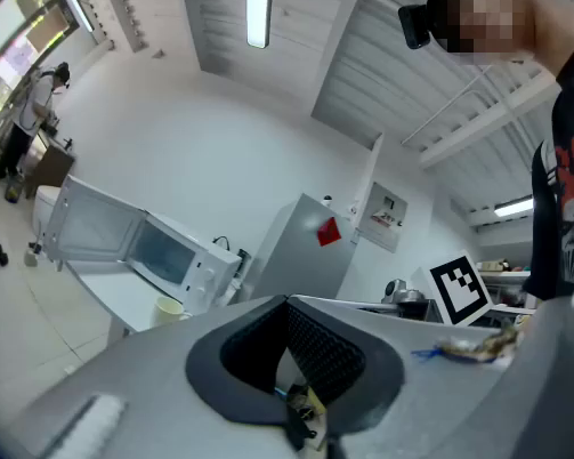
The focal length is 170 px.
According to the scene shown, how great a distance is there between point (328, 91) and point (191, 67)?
7.477ft

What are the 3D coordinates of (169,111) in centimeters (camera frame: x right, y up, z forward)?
(-162.8, 153.0, 178.0)

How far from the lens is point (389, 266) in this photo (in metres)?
1.580

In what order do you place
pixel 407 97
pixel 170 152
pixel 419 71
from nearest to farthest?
pixel 419 71 → pixel 407 97 → pixel 170 152

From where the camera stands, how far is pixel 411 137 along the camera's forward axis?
5.589 ft

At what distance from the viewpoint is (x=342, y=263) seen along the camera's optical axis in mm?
1023

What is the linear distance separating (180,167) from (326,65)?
1.897 meters

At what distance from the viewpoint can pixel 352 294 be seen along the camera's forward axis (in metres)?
1.507

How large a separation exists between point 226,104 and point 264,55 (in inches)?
31.65

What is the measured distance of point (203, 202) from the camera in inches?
66.55

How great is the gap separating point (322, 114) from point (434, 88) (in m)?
1.401

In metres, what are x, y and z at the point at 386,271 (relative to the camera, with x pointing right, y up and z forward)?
(0.992, -0.443, 1.571)

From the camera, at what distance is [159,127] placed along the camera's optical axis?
1.734 metres

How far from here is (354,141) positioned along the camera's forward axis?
6.430 feet

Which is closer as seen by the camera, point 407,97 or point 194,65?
point 407,97

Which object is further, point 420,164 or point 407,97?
point 420,164

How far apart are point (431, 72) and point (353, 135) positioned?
1.204 m

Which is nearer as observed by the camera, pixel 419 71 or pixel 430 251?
pixel 419 71

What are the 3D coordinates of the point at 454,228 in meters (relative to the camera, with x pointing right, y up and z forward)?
(2.321, -0.056, 1.779)

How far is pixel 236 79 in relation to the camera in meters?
1.980

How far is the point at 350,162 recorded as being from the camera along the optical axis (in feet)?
6.243

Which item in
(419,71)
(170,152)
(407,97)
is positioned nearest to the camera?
(419,71)

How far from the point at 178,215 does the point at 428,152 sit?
3078mm
